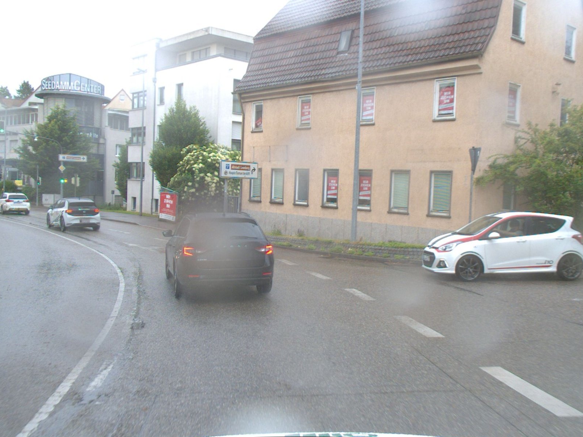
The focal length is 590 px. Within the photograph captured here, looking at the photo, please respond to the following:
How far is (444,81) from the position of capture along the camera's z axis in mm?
20199

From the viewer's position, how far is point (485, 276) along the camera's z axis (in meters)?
13.7

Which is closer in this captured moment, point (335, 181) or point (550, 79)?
point (550, 79)

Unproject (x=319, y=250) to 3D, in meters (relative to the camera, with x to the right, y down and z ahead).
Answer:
(0.91, 0.99, 19.42)

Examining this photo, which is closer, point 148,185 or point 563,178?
point 563,178

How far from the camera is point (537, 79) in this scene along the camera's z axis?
2126 cm

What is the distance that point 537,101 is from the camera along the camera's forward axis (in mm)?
21391

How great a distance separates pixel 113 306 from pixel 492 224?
8.22 meters

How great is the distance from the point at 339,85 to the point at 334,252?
7932 millimetres

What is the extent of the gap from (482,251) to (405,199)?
8.60 meters

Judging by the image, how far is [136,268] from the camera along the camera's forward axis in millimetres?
15404

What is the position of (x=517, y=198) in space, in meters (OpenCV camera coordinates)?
(8.03, -0.67, 20.80)

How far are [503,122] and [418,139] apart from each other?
2.93 m

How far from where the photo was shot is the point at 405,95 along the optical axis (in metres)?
21.4

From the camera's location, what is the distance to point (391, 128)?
21892 mm

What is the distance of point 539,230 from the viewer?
1436 centimetres

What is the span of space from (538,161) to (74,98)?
65.7 metres

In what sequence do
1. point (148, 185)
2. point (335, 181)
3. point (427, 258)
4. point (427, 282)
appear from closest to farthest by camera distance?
point (427, 282) < point (427, 258) < point (335, 181) < point (148, 185)

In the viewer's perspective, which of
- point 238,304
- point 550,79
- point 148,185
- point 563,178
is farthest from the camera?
point 148,185

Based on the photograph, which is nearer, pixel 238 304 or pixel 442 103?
pixel 238 304

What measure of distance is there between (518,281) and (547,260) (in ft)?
3.02

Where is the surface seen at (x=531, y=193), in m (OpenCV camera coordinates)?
(8.03, -0.78, 19.54)

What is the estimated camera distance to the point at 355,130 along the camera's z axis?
23.3 meters
